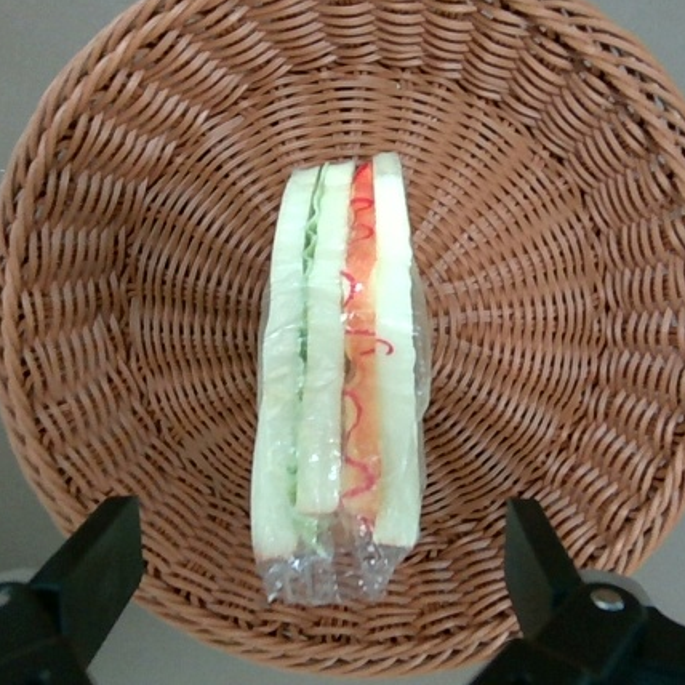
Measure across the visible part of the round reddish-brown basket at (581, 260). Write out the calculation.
Physical size: about 29.1 cm
Opposite edges: (41, 497), (684, 100)
Size in the image = sqrt((684 - 41)^2 + (497 - 100)^2) = 756 px
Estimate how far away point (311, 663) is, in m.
0.262
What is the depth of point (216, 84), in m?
0.253
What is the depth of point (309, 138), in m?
0.265
